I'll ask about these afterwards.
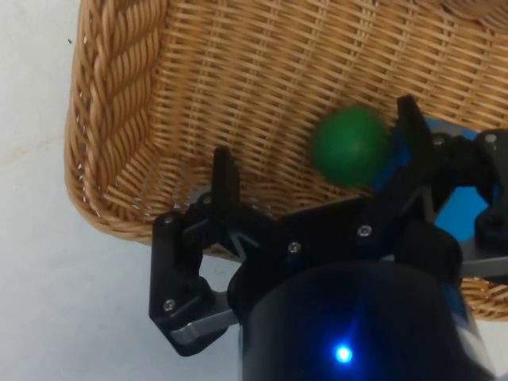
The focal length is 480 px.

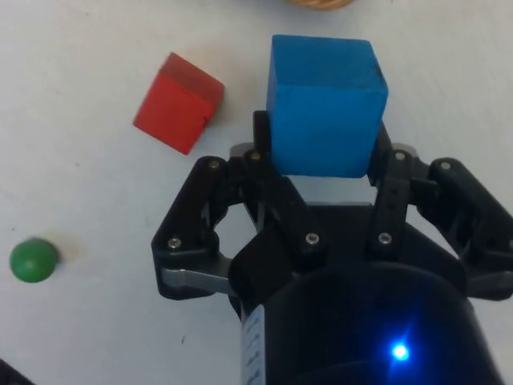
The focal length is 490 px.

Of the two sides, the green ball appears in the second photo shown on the left.
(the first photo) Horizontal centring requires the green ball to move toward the left.
